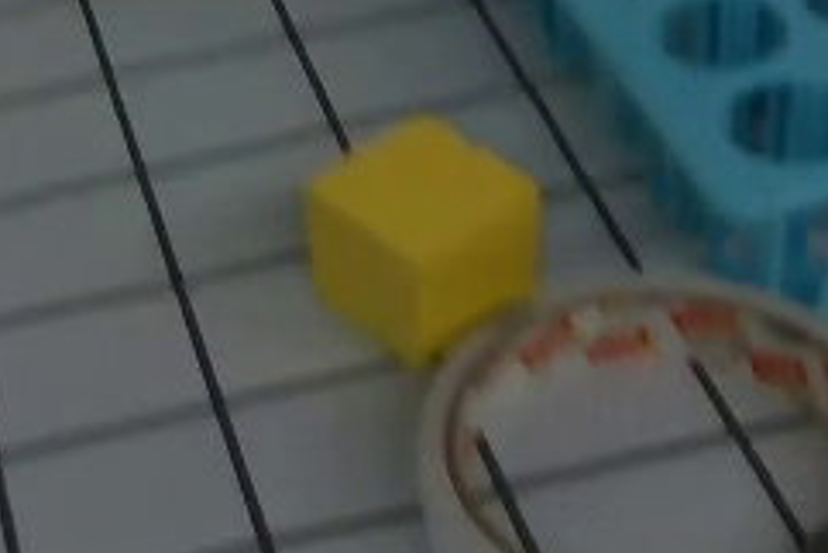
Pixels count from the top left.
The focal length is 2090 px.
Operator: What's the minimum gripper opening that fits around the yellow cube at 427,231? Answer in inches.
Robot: 2.1 in wide.
